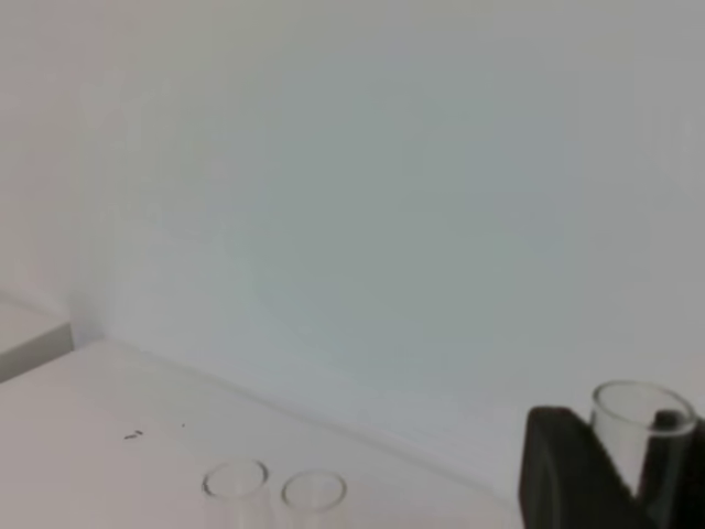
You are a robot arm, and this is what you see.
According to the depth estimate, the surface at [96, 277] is 0.529 m from the camera.
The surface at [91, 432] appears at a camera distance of 0.434 m.
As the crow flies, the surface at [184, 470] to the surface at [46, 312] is 0.255 m.
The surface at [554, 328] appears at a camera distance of 0.327 m.
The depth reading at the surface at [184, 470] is 0.401 m.
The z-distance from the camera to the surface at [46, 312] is 0.581 m.
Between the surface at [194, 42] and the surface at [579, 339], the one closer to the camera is the surface at [579, 339].
